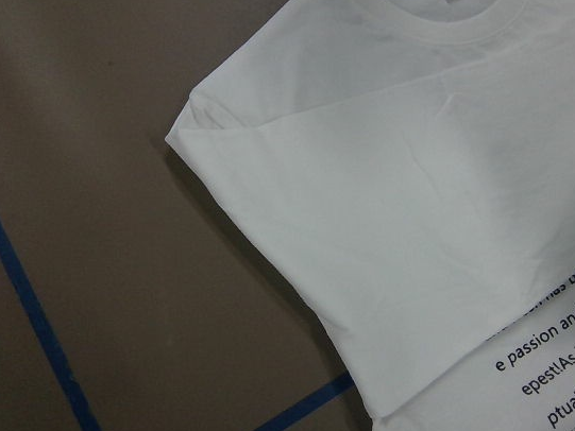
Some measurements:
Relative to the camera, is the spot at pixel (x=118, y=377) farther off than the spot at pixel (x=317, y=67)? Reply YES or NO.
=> NO
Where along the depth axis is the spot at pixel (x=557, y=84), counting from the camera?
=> 39.7 cm
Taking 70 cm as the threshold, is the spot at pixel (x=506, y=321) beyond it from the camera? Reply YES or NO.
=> NO
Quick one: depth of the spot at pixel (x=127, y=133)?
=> 36.2 cm
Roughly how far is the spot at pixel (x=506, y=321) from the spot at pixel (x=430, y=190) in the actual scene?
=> 10.6 cm
